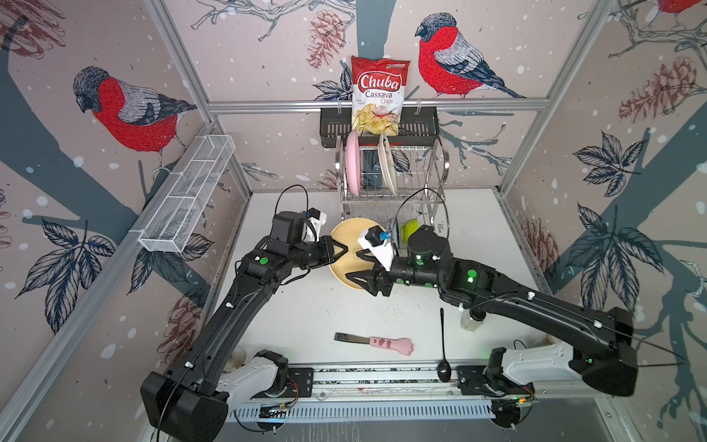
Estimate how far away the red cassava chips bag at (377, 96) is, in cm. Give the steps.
Actual size ≈ 16.9 cm
Opposite edges: (351, 94), (403, 99)
Size in pixels = sqrt((403 - 351)^2 + (99 - 94)^2) = 52 px
Focal length ≈ 270 px
Distance from the camera = focal length * actual size / size in pixels = 270 * 16.9 / 52 = 87.8 cm
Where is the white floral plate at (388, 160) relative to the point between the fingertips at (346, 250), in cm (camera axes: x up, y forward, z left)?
27.4, 15.6, -13.0
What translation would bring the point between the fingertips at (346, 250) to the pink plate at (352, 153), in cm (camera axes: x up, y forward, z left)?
26.1, -1.8, -1.8
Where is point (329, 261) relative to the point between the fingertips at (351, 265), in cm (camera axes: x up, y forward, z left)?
0.9, 0.0, 5.1
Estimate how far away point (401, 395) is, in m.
0.73
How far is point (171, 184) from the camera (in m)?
0.75
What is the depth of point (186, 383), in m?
0.38
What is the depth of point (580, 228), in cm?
81.8
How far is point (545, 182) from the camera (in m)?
0.99
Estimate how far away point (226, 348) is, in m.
0.43
